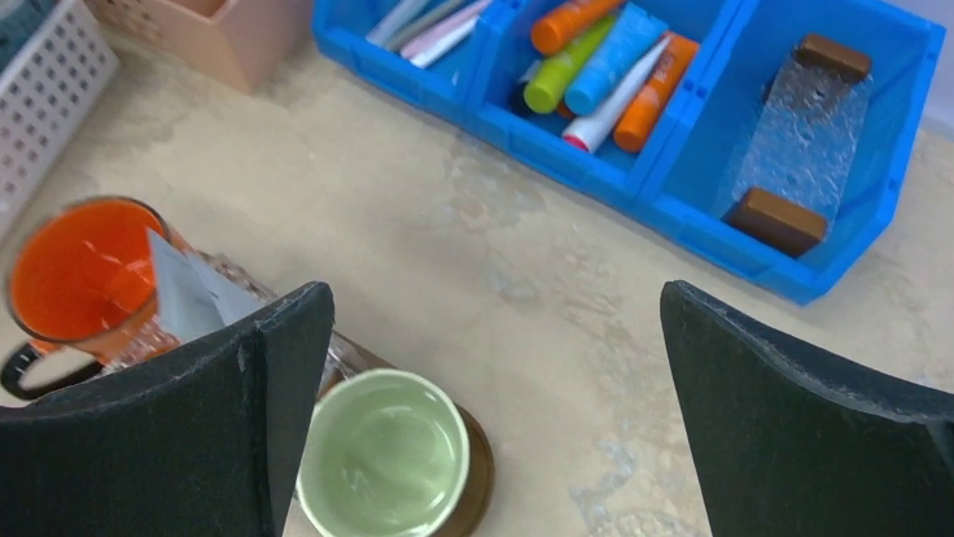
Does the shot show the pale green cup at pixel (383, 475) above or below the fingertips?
The pale green cup at pixel (383, 475) appears below the fingertips in the shot.
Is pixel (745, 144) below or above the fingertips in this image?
Pixel (745, 144) appears above the fingertips in the image.
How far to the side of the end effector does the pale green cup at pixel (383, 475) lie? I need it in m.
0.071 metres to the left.
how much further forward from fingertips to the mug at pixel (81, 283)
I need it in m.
The mug at pixel (81, 283) is 0.117 metres ahead.
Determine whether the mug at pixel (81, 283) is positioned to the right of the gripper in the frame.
No.
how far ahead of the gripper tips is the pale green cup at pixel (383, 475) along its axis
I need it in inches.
Roughly 0.7 inches.
